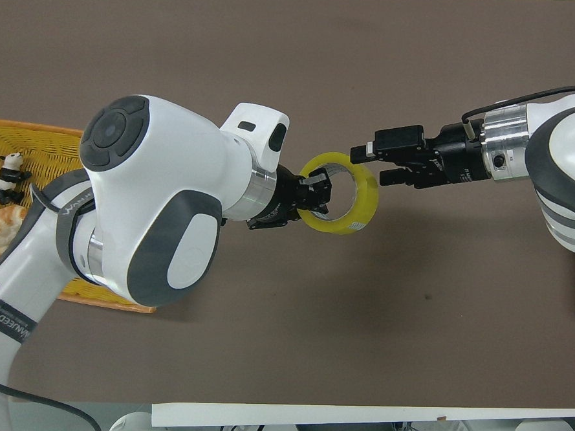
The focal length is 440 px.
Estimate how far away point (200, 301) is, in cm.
84.0
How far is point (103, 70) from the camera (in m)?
0.876
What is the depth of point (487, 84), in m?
0.876
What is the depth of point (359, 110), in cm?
87.1
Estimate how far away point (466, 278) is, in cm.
84.2
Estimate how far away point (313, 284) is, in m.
0.841
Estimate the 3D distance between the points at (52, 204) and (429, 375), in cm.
67.5
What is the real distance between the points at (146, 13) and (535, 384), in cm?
103.4
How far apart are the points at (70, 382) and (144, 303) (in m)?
0.604
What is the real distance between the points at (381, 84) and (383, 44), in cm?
7.9
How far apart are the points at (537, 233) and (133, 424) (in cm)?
88.0
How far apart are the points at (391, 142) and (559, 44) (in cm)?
56.3
